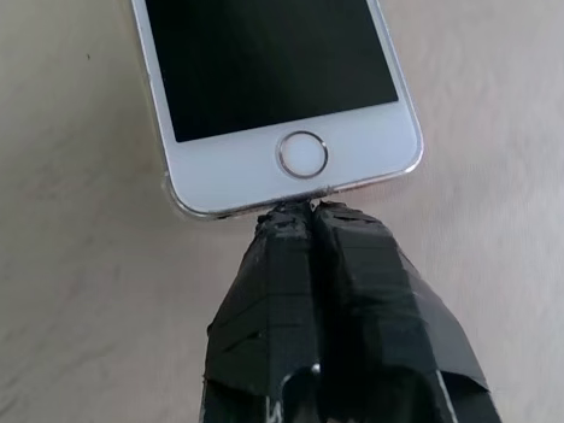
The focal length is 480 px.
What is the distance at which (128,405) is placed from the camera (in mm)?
107

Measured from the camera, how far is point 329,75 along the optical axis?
112 mm

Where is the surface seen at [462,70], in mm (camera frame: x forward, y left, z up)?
(132, -50, 39)

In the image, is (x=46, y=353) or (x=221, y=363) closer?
(x=221, y=363)

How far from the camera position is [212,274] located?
111 mm

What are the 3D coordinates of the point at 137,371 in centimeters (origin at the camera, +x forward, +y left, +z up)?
(10.8, 3.3, -3.6)

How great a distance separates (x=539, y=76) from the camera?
0.452ft

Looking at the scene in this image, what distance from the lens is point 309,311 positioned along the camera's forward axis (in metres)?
0.07

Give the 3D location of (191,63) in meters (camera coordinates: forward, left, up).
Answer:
(0.105, 0.021, 0.034)

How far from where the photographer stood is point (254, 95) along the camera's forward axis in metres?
0.11

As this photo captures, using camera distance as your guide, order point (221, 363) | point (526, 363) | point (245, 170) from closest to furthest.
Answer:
point (221, 363) < point (245, 170) < point (526, 363)

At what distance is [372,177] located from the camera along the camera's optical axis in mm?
112

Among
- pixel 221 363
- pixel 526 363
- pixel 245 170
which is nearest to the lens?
pixel 221 363

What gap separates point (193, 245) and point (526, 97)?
0.10 m

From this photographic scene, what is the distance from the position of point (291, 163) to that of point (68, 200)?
5.3 centimetres

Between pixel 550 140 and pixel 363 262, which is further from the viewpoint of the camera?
pixel 550 140

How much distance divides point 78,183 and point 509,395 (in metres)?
0.12

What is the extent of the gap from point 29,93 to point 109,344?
0.06 m

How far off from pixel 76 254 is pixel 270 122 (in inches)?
2.12

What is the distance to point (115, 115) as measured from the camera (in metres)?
0.11

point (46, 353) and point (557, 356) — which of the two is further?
point (557, 356)

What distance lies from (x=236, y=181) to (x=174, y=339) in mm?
39

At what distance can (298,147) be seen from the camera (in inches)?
4.22
